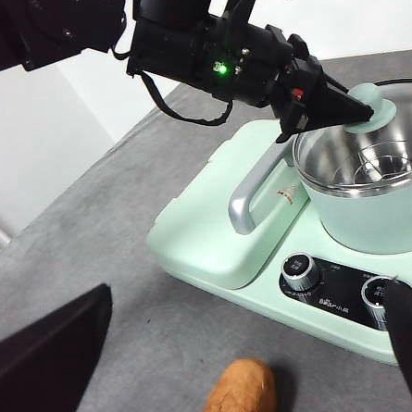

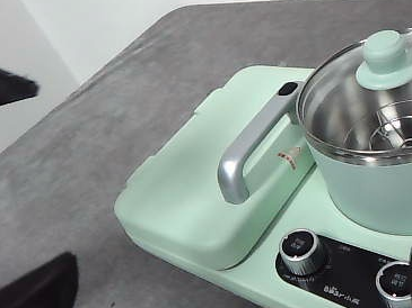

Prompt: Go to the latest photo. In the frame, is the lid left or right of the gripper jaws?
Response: right

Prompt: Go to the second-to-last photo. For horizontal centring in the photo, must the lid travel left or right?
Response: left

